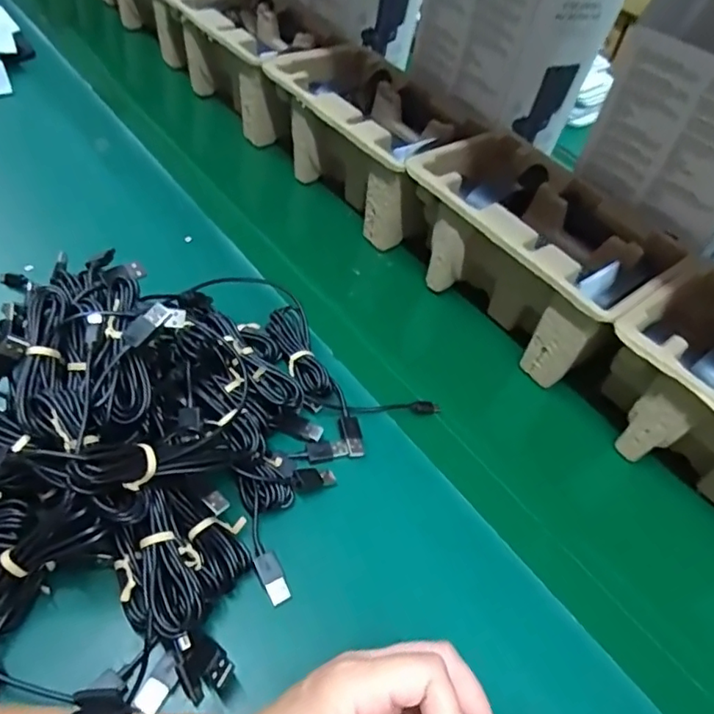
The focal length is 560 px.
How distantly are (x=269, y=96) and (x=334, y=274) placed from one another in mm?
210

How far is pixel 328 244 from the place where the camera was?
0.641 meters

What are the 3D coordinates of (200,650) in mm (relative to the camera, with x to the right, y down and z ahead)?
(-86, 161, 305)

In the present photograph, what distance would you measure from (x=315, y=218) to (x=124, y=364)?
1.238ft

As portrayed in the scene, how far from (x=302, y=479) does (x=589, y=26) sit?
0.509 meters

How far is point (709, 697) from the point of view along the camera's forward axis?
442 millimetres

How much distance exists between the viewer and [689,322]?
0.456 metres

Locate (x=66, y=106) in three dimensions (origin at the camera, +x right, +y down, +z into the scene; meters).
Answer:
(-0.334, -0.288, 0.640)

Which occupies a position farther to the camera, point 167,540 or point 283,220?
point 283,220

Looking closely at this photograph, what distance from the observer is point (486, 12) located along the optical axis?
1.792 feet

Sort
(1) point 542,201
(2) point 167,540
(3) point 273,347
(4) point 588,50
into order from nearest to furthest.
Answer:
(2) point 167,540, (3) point 273,347, (1) point 542,201, (4) point 588,50

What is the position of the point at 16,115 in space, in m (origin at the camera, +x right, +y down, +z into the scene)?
(-0.407, -0.289, 0.665)

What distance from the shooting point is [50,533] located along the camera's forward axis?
0.294 m

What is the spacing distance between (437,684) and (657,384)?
0.279 meters

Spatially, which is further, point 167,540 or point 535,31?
point 535,31

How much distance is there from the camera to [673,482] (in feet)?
1.544

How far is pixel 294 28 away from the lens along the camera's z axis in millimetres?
659

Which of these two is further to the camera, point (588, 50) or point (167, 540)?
point (588, 50)

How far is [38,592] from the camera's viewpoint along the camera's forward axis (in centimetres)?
31.9

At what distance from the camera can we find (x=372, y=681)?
229 millimetres

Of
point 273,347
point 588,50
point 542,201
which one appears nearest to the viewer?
point 273,347

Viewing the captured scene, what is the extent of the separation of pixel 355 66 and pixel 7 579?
590 millimetres

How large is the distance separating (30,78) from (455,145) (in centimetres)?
54.9
